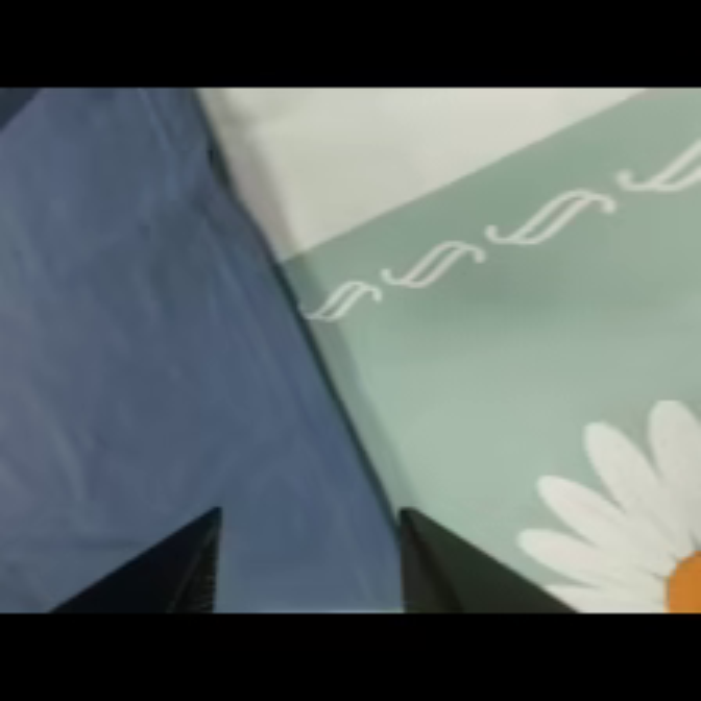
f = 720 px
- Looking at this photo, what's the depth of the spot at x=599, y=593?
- approx. 21.6 cm
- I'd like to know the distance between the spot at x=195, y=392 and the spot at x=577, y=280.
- approx. 15.1 cm
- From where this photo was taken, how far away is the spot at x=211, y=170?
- approx. 24.2 cm
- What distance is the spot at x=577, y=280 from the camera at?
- approx. 19.0 cm
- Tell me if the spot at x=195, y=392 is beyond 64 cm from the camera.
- no
